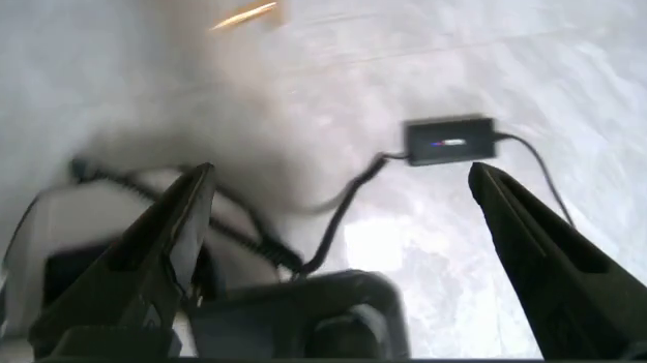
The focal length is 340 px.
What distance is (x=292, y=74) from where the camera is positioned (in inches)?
31.24

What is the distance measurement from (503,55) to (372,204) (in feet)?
1.613

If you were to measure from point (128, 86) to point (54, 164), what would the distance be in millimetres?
263

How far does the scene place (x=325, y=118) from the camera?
2.667 ft

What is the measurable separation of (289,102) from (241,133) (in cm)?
13.4

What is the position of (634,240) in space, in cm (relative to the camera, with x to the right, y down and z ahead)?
(84.6, 16.1, 93.2)

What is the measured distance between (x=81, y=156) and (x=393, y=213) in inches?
30.21

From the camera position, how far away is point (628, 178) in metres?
0.908

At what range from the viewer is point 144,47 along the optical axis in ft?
2.544

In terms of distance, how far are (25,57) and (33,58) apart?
0.72 inches

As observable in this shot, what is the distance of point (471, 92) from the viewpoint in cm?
84.4

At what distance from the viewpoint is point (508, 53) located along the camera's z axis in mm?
840

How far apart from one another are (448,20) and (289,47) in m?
0.388

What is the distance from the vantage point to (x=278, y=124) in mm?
803

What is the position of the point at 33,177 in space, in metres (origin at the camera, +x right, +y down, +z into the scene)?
(-0.695, -0.010, 0.802)

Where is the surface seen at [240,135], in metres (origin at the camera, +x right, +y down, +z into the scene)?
(-0.194, -0.107, 0.798)

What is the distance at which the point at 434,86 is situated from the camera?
831 mm

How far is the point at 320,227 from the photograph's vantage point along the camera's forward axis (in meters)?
0.871
